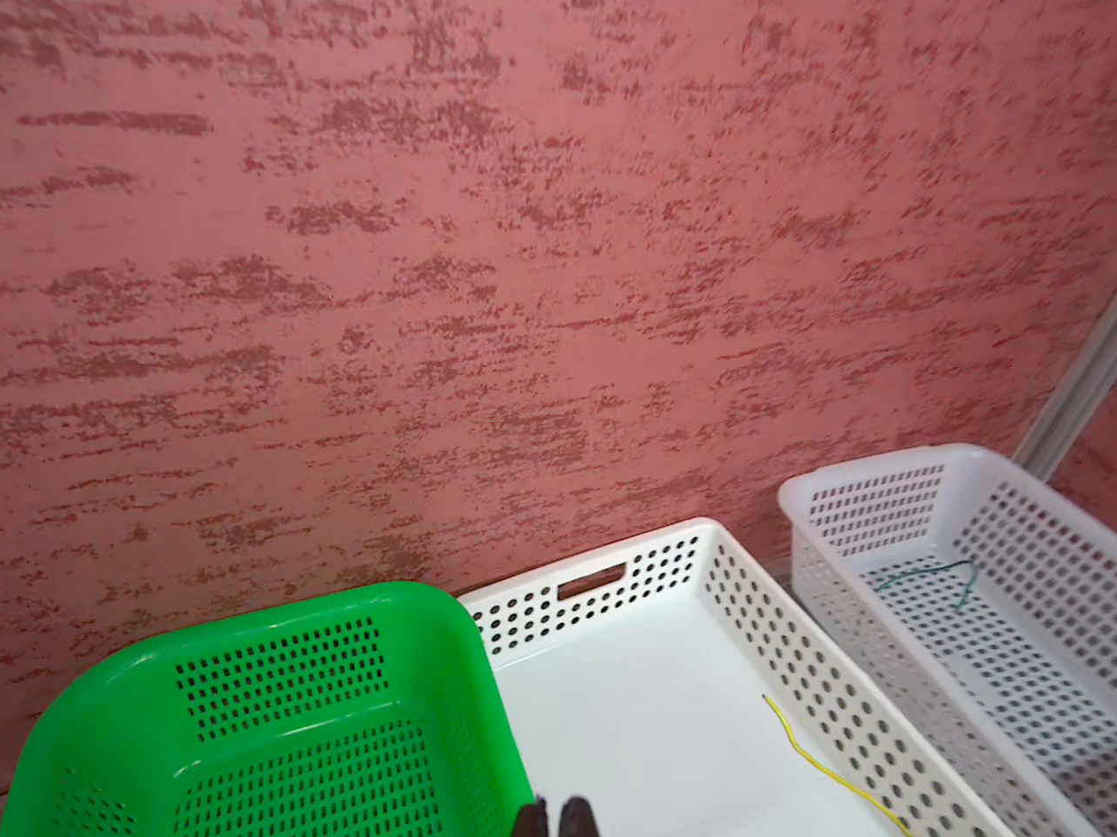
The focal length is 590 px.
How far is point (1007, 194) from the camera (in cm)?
45.4
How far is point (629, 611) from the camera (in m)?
0.542
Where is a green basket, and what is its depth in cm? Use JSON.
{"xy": [281, 766], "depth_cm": 42.7}
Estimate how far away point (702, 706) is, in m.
0.485
